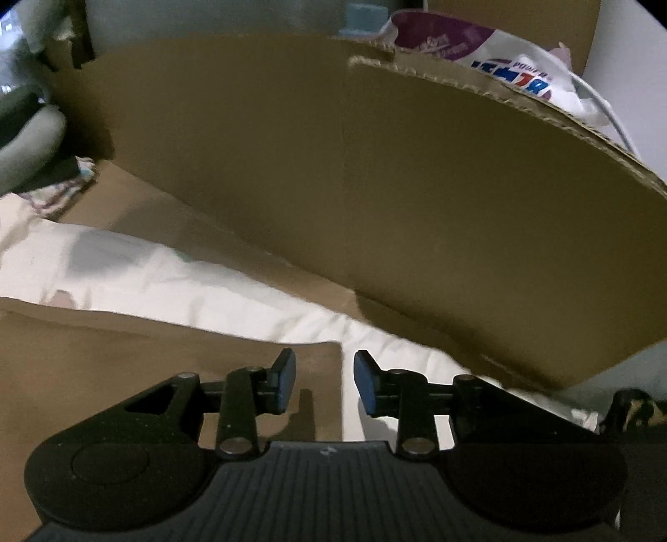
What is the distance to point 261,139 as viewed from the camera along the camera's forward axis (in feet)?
0.724

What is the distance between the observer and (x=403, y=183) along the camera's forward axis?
16.8cm

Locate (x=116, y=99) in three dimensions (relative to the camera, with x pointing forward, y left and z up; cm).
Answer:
(30.8, 31.0, 26.5)

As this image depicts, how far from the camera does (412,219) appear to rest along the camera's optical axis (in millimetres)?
187

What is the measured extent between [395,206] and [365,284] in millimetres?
103

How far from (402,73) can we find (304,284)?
0.218 metres

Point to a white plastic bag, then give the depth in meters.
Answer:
(500,54), 0.145 meters

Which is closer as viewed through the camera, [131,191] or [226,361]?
[226,361]

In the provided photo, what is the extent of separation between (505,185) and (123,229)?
0.428 meters

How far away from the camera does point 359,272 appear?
268mm

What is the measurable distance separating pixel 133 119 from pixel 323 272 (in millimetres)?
342

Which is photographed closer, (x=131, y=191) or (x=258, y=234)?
(x=258, y=234)

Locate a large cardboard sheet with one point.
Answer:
(333, 166)

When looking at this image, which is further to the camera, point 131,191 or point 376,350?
point 131,191

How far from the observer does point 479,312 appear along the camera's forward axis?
0.213 meters

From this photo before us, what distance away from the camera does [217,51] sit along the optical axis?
18.5 centimetres

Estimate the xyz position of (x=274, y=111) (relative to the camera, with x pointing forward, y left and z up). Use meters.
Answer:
(0.193, 0.041, 0.121)

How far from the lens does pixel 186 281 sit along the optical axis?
0.896 feet

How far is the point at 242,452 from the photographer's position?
0.054 m
